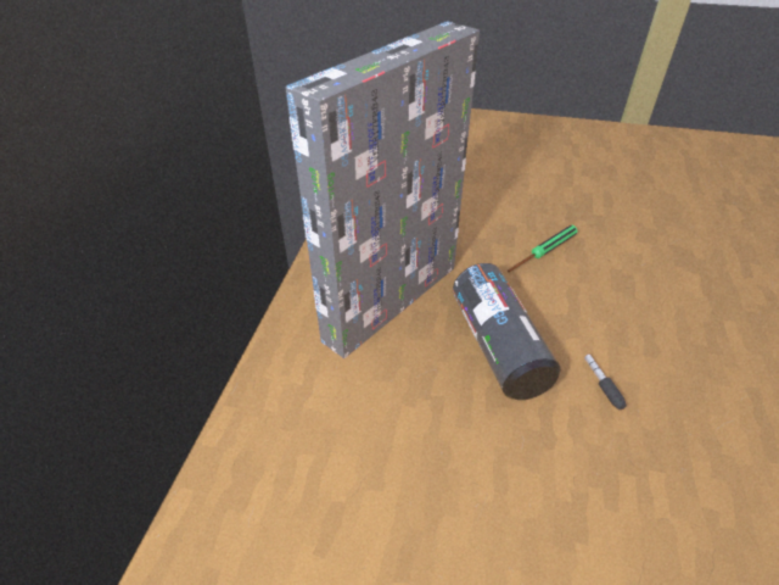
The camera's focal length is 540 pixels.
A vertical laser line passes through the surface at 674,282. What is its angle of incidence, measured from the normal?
About 0°.
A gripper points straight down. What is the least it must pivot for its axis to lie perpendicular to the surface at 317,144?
About 90°.
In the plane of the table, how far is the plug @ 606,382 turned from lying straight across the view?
About 75°.
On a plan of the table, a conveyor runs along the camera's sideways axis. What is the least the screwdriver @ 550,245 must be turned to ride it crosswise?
About 50°.
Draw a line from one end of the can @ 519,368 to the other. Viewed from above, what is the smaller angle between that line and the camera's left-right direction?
About 75°.
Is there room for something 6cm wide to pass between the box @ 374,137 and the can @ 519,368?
No.
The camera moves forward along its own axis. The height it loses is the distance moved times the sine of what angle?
About 44°.
